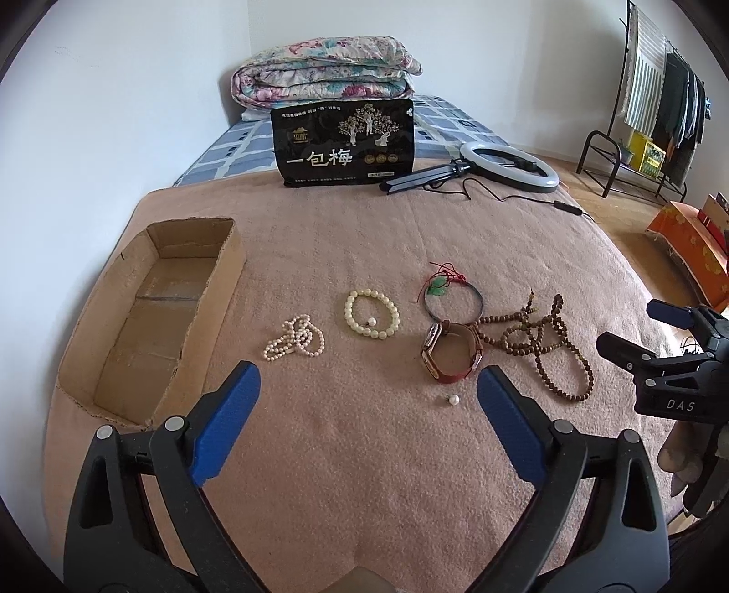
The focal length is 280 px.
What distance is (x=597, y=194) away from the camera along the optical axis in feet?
4.163

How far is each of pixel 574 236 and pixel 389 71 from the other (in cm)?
91.0

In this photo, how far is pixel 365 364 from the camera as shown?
9.92 inches

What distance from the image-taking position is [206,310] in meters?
0.236

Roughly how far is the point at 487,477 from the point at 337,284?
0.825 ft

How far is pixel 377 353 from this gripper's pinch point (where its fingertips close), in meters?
0.133

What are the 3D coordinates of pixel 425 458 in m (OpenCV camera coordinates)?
(0.048, 0.137, 0.193)

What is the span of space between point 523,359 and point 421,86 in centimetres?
159.1

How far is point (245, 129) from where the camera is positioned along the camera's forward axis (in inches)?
33.62

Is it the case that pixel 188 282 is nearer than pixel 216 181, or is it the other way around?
pixel 188 282

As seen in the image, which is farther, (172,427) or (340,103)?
(340,103)

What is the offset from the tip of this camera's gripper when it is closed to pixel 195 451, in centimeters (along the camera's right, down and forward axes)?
(-4.6, 1.0, -7.4)

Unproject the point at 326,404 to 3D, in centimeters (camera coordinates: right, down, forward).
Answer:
(-3.4, 10.0, 22.6)

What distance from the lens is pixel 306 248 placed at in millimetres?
362

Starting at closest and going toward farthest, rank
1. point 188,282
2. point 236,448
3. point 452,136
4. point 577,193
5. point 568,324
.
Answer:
point 236,448 < point 568,324 < point 188,282 < point 452,136 < point 577,193

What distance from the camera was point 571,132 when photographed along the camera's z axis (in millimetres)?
1433

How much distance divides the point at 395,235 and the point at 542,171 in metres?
0.486

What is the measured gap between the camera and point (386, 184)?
0.441 m

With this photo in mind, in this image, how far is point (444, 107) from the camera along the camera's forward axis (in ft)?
3.532

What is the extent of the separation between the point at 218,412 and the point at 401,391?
185mm

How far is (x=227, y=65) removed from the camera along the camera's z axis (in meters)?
0.786

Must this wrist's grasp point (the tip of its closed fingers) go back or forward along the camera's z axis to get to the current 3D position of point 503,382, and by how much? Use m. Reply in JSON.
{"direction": "back", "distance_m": 0.040}

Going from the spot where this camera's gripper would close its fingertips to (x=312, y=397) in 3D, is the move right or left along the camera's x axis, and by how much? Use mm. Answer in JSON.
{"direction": "left", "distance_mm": 46}

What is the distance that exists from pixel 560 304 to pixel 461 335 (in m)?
0.122

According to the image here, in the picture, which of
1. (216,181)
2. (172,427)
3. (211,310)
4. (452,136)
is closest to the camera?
(172,427)

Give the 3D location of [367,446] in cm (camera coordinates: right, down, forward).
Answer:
(0.1, 12.8, 20.2)
